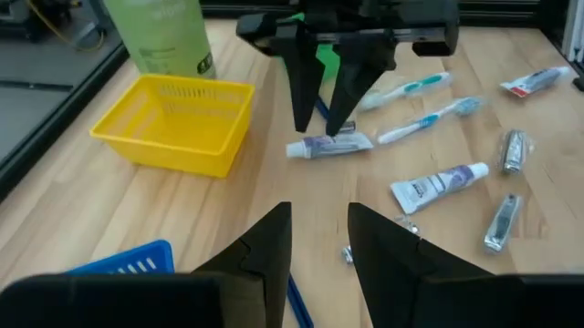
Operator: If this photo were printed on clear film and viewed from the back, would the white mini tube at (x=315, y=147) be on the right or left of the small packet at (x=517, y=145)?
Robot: right
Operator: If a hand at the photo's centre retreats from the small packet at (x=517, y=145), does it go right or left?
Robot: left
